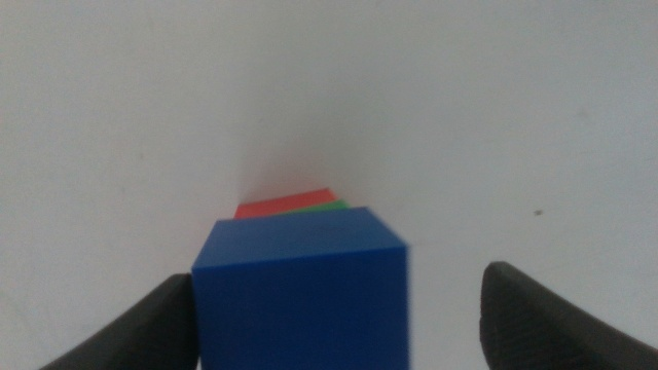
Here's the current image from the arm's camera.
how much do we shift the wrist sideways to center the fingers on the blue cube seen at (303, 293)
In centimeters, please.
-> 1.1 cm left
